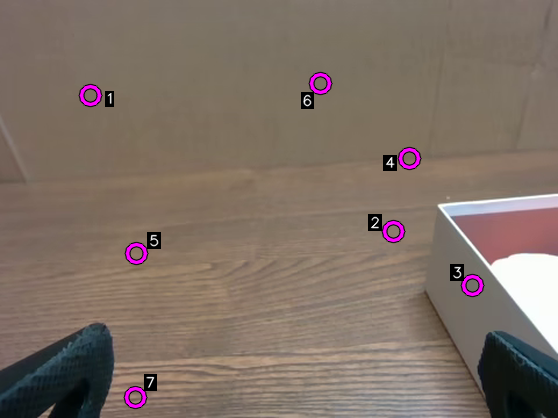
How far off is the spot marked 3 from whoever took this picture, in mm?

about 254mm

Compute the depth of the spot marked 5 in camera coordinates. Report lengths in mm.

about 437mm

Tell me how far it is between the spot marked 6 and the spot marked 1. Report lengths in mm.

about 339mm

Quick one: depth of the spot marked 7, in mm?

about 277mm

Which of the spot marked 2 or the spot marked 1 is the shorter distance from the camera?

the spot marked 2

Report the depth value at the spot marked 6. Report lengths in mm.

about 554mm

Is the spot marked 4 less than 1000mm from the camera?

yes

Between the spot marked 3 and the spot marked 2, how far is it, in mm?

about 183mm

